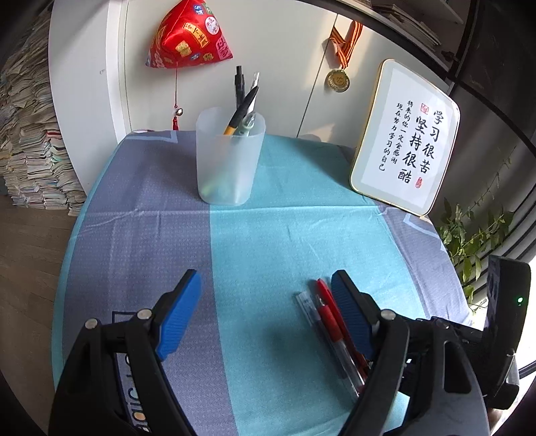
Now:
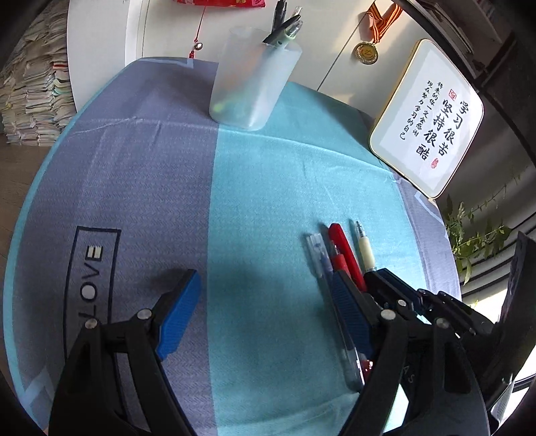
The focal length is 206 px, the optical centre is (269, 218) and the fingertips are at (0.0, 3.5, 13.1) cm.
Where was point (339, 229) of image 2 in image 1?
[323, 284]
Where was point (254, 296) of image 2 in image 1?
[258, 349]
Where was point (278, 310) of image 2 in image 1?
[278, 357]
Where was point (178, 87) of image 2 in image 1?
[167, 168]
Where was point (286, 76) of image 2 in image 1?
[256, 154]
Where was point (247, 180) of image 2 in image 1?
[240, 256]
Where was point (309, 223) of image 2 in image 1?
[297, 283]
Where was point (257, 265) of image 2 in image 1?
[258, 325]
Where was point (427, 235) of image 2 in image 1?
[420, 256]
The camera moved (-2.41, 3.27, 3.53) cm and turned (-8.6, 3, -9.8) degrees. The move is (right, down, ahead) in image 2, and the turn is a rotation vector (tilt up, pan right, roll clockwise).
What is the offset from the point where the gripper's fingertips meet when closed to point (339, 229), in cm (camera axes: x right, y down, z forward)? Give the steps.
Match in image 1: (323, 284)
Lens distortion: small
Without the rotation = (323, 284) rotated by (8.6, -3, 9.8) degrees = (301, 258)
Shift in x = 301 − 339 = -38 px
Pixels from centre = 301 − 269 = 32 px
Depth = (focal length × move right − pixels from centre × move ahead) ÷ shift = (206 × (-2.41) − 32 × 3.53) ÷ (-38) = (-496.46 − 112.96) ÷ (-38) = -609.42 ÷ (-38) = 16.0 cm
Right of the camera ≈ 5.7 cm
Down from the camera ≈ 0.9 cm
From the fingertips = (right, down, depth) − fingertips = (5.7, 0.9, 16.0) − (0.0, 3.5, 13.1) = (5.7, -2.6, 2.9) cm
If I closed now, would that point be between the fingertips? no
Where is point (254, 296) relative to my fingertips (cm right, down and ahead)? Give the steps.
Match in image 1: (258, 349)
Lens distortion: too large to triangulate
Depth by eye ≈ 12.7 cm
Right of the camera ≈ -1.0 cm
Down from the camera ≈ 5.0 cm
From the fingertips = (right, down, depth) − fingertips = (-1.0, 5.0, 12.7) − (0.0, 3.5, 13.1) = (-1.0, 1.5, -0.4) cm
If I closed now, would that point be between the fingertips? maybe
